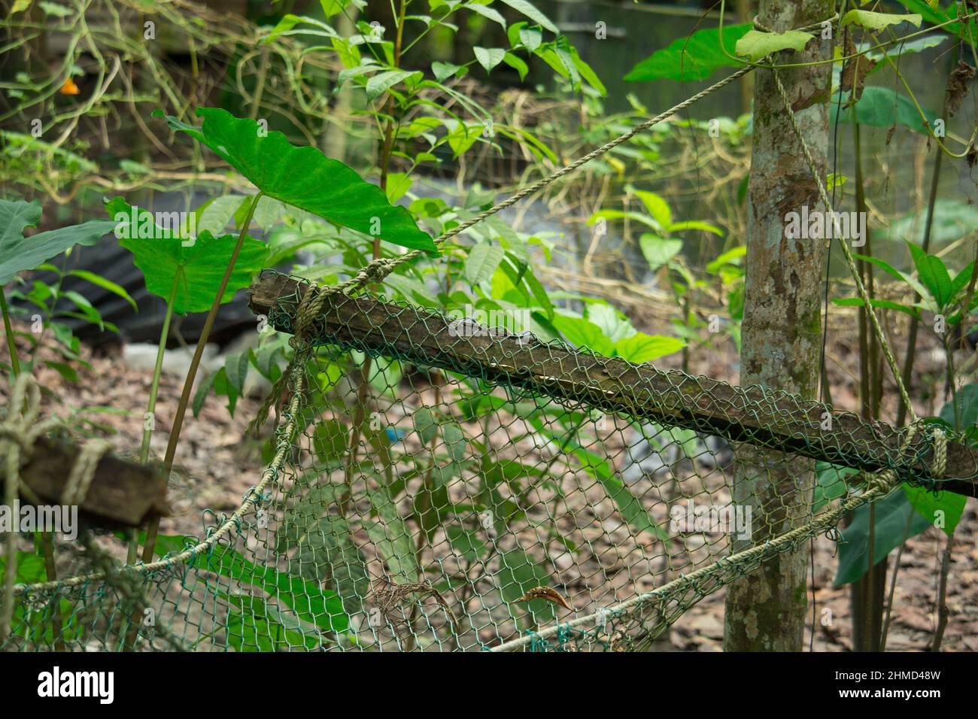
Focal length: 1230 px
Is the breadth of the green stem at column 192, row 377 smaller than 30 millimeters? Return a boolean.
True
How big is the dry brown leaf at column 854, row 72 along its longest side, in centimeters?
9.1 centimeters
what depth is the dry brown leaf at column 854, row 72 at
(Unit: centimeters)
164.3 centimeters
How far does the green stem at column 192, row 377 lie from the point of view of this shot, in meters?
1.552 meters
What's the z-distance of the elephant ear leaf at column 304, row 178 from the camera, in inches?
55.4 inches
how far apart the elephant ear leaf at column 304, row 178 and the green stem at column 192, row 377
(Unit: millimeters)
317 millimeters
